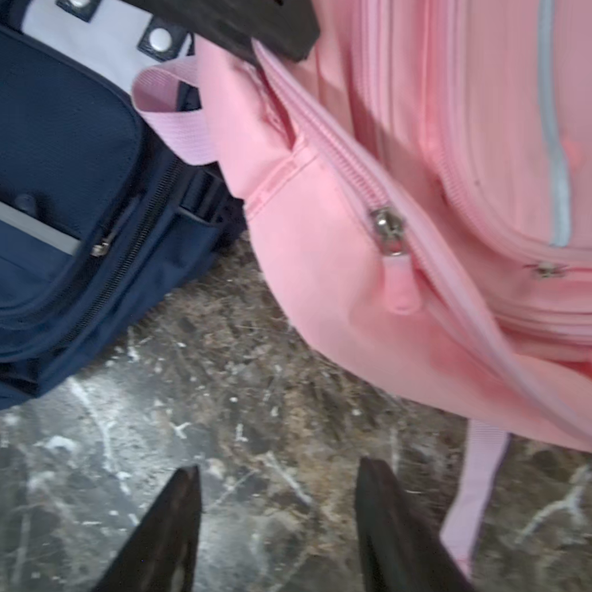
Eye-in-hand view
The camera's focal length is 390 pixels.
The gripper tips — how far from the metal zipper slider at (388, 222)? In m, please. 0.080 metres.
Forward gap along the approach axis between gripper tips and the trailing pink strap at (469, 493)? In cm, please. About 10.9 centimetres, forward only.
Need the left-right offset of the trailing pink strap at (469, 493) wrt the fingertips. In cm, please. My estimate is 12.8 centimetres to the right.
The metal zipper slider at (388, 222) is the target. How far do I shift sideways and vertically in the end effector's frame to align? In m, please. It's 0.035 metres to the right and 0.043 metres up in the gripper's frame.
